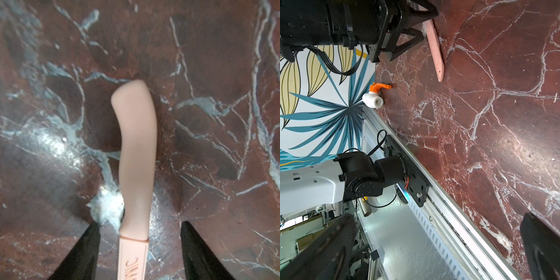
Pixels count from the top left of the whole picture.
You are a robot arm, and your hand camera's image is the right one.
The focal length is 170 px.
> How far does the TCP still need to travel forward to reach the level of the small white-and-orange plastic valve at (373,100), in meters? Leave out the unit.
0.391
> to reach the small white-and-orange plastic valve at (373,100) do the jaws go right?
no
